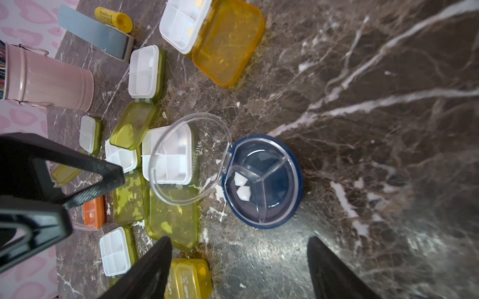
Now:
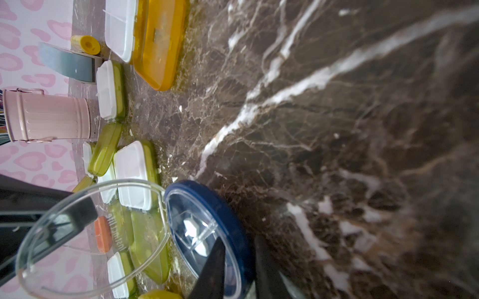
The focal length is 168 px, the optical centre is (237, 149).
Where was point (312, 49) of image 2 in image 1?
[364, 88]
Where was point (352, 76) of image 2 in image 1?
[387, 109]
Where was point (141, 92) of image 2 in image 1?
[189, 81]
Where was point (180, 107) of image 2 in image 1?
[238, 103]
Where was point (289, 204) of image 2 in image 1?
[332, 182]
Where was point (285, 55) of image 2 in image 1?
[344, 87]
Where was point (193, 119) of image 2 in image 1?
[251, 115]
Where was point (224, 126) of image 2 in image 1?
[283, 124]
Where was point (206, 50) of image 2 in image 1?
[276, 66]
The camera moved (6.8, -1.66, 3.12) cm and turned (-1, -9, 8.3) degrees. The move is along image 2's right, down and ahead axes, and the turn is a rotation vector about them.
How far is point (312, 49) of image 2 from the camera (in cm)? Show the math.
In image 1: (364, 88)
Lens distortion: small, but non-square pixels can throw off triangulation
Depth by eye: about 7.1 cm
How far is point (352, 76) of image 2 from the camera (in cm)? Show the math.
In image 1: (387, 109)
Lens distortion: small
Corrected for the turn = (387, 109) rotated by (1, 9, -8.3) degrees = (434, 71)
Parallax in x = 434 - 352 = 82 px
Pixels from centre = 434 - 237 = 197 px
Depth = (focal length * move right - pixels from centre * move ahead) / parallax = (168 * 6.8 - 197 * 3.12) / 82 = (1142.4 - 614.64) / 82 = 527.76 / 82 = 6.4 cm
